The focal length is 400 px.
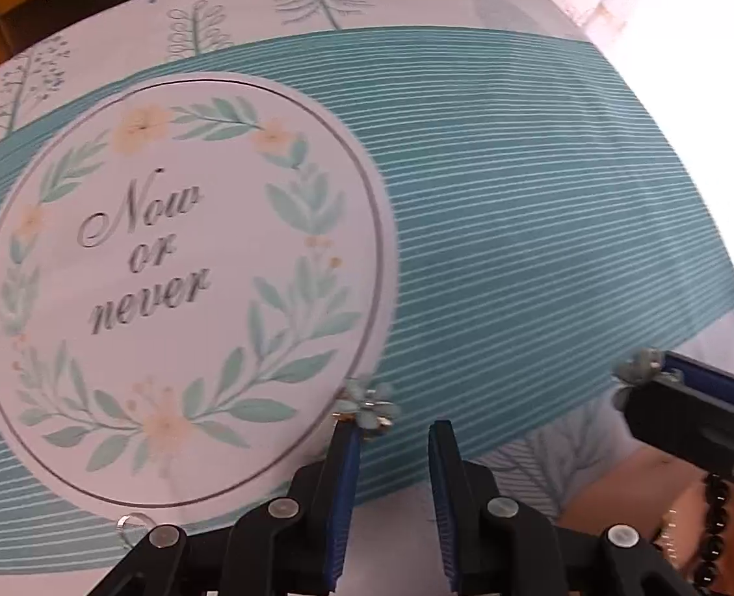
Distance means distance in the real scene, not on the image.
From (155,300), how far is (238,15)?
0.603ft

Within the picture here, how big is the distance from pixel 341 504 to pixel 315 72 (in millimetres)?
191

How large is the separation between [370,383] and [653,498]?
111 mm

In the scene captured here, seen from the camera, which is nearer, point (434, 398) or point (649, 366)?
point (649, 366)

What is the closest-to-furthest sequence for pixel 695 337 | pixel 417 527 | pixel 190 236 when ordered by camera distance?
pixel 417 527, pixel 190 236, pixel 695 337

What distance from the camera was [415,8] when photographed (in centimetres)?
21.4

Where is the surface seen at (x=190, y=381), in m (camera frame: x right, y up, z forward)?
(-0.062, -0.028, 0.129)

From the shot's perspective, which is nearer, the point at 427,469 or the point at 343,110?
the point at 427,469

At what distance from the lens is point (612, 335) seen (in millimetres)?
157

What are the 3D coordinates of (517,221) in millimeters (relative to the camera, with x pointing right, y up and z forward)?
(67, 35, 167)

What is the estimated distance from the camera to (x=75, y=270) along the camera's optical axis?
0.439 ft

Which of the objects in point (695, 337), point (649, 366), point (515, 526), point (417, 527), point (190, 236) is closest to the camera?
point (515, 526)

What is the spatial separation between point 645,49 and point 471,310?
0.433 metres

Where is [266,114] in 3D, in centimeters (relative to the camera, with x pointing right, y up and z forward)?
(-4.7, 8.5, 16.8)

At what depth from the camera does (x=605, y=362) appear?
0.152 m

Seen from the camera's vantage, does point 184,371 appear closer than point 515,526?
No

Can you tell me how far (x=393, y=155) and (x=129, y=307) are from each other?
0.126 m

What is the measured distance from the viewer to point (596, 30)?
344mm

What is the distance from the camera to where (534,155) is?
0.182 metres

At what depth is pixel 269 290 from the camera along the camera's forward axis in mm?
143

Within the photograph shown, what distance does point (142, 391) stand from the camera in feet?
0.410

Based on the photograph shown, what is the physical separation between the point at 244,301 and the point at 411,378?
6.6cm

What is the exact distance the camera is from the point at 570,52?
0.747 feet
